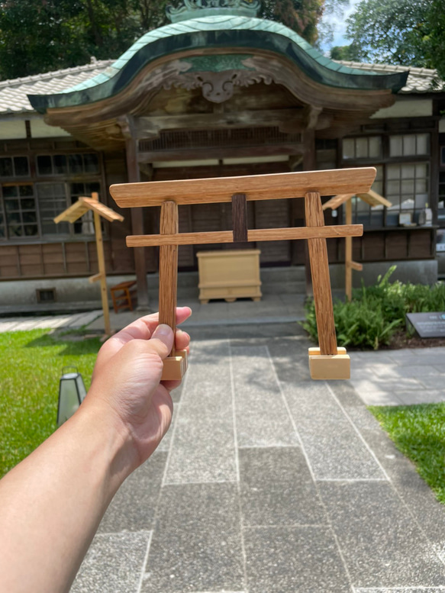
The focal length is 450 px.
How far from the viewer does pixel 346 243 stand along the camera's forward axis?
24.0 ft

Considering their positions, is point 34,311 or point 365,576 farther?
point 34,311

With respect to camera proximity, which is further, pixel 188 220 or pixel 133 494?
pixel 188 220

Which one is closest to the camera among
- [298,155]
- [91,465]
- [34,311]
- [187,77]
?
[91,465]

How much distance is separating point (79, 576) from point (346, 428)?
8.10ft

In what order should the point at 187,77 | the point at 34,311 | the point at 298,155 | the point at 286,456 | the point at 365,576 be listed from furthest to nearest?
the point at 34,311, the point at 298,155, the point at 187,77, the point at 286,456, the point at 365,576

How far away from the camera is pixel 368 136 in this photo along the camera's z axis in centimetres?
994

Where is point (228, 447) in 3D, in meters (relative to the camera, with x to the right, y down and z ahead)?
(0.05, 1.27, 3.79)

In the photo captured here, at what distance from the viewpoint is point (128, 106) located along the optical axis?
7164 mm

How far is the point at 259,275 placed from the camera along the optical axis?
34.4 ft

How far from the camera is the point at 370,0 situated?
17.5 meters

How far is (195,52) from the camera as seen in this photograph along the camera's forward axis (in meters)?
6.56

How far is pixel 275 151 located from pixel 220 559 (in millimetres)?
6866

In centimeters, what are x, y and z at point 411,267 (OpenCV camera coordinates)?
(434, -67, 1038)

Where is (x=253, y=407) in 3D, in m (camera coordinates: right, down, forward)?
(0.31, 1.13, 4.60)

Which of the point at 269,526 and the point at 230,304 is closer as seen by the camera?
the point at 269,526

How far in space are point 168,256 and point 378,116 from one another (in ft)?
31.6

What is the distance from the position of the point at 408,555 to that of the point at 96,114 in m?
7.07

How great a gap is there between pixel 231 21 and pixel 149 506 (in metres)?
6.72

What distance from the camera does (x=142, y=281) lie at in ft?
27.4

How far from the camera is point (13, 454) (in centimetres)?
365

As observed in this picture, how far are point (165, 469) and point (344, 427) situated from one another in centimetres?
165

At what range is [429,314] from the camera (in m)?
6.75
